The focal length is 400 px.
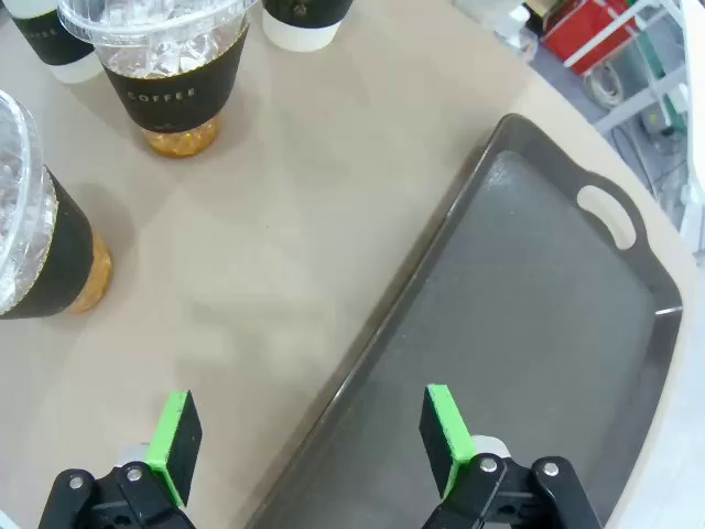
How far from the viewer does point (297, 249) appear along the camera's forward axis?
0.839ft

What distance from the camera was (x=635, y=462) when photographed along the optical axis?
0.275 meters

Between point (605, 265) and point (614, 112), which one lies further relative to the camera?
point (614, 112)

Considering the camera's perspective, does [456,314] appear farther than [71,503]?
Yes

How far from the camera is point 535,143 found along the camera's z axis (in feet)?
0.987

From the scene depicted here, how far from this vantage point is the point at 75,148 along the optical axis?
225 mm

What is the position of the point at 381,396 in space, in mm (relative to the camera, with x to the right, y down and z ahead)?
(19, 80, 252)

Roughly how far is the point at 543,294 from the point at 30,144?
33.5cm

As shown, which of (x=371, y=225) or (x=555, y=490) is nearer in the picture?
(x=555, y=490)

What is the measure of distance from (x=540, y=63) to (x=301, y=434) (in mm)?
2183

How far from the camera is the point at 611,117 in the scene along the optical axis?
153.3 cm

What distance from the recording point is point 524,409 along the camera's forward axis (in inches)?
11.00

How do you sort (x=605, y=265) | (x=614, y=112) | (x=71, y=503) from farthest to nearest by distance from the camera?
(x=614, y=112), (x=605, y=265), (x=71, y=503)

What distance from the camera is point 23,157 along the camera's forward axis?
0.292 ft

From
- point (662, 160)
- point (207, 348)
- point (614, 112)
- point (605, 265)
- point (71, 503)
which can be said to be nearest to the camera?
point (71, 503)

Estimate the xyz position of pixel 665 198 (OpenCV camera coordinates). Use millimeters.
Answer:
(1896, -457, 1849)

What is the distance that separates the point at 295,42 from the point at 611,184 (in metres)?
0.296

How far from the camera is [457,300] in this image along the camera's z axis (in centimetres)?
27.7

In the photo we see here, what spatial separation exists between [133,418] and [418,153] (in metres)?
0.272

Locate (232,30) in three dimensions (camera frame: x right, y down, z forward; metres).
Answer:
(-0.054, -0.110, 0.150)

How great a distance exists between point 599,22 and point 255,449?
2.261 meters

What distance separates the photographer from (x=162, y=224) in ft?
0.772

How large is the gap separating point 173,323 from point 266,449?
0.098m
